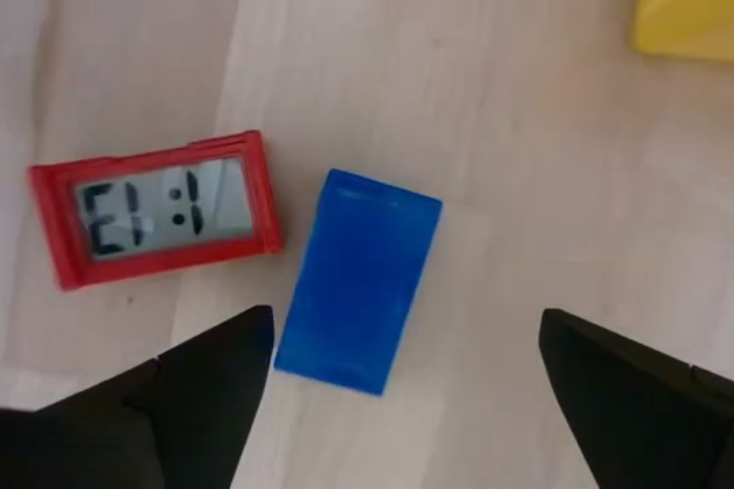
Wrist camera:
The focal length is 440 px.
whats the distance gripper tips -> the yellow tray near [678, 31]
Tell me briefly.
Around 0.117 m to the yellow tray near [678, 31].
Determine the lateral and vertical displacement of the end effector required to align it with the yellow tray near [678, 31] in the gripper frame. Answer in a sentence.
In the tool frame, pointing the fingers straight at the yellow tray near [678, 31] calls for a shift of 0.081 m right and 0.072 m up.
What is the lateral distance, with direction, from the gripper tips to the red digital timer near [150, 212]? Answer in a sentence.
I'd say 0.071 m left.
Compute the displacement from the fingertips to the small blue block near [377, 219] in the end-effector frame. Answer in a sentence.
It's 0.007 m left, 0.020 m up and 0.026 m forward.
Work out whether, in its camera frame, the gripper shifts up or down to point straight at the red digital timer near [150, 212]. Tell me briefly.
Needs to go up.
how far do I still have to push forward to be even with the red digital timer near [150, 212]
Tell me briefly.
Estimated 0.023 m.
